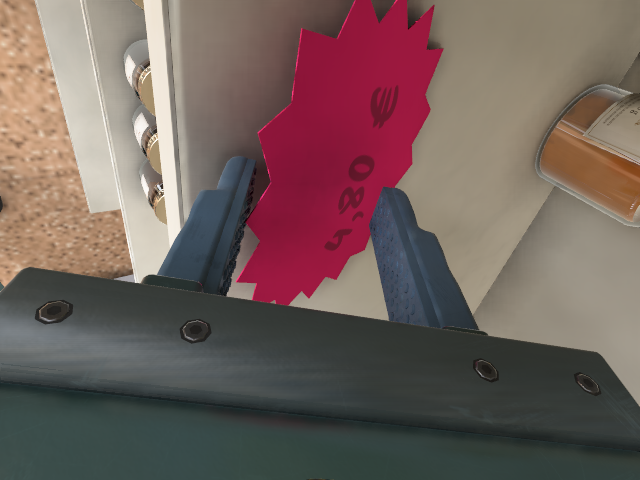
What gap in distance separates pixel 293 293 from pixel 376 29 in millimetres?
122

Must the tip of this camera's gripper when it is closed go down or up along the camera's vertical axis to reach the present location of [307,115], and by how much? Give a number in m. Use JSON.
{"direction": "up", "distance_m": 0.022}

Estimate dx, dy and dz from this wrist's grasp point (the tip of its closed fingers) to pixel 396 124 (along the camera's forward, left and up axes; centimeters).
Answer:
(2.0, -3.7, 3.5)

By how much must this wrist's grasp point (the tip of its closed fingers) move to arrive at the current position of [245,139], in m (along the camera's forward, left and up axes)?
(-0.005, 0.028, 0.021)

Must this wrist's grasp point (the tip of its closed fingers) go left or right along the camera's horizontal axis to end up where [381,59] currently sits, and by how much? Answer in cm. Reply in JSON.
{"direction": "right", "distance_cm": 2.4}

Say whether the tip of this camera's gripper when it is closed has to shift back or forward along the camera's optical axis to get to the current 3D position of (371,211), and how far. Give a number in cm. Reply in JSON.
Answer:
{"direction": "forward", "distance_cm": 5.4}

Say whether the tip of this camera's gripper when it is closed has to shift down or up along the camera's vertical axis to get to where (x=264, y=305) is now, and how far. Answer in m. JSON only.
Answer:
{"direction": "down", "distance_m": 0.030}

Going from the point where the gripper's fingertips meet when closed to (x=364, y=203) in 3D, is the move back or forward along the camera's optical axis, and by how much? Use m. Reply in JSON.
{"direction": "forward", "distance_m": 0.042}

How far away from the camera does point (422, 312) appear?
0.311 feet

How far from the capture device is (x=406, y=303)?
104 millimetres

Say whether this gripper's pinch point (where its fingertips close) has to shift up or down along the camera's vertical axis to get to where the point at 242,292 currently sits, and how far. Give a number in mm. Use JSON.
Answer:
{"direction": "down", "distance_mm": 47}

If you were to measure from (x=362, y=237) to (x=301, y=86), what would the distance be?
0.389ft

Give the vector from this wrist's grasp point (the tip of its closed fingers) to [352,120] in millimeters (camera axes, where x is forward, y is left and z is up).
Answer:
(-8, -14, 28)

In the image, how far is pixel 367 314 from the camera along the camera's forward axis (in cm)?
29.4

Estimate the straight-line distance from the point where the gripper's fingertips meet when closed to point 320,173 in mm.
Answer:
9

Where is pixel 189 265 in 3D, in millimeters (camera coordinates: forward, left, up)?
(87, 31, -6)

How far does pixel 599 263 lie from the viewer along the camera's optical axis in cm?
33.7

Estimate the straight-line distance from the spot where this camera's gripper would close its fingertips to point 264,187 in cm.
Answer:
2.8

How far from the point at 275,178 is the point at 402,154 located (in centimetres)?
9.3

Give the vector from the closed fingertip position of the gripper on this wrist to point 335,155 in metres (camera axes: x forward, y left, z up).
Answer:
(-0.004, -0.008, 0.015)
